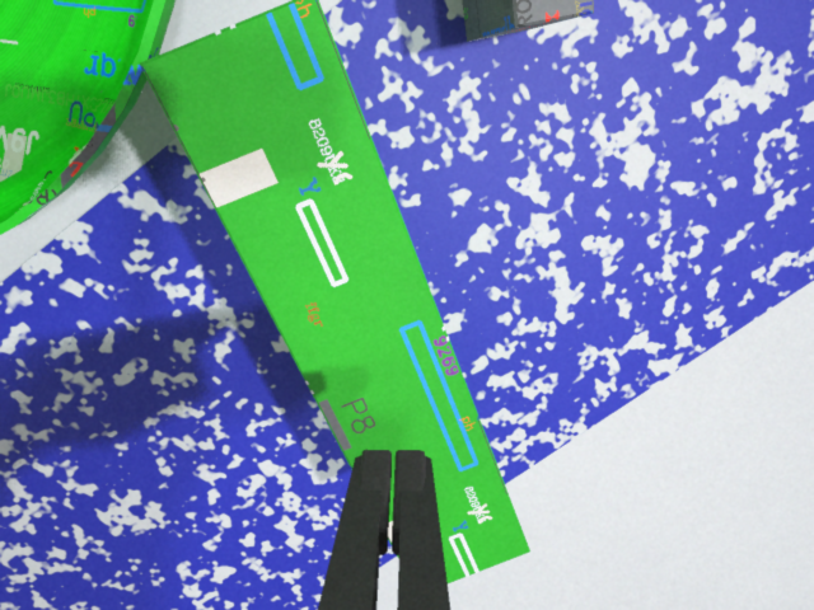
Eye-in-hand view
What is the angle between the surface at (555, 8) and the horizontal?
around 0°
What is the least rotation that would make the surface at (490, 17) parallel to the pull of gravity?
around 0°
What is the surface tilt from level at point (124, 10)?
around 38°
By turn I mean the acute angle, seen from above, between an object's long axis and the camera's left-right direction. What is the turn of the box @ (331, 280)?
around 69°
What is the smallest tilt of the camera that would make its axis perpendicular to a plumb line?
around 67°
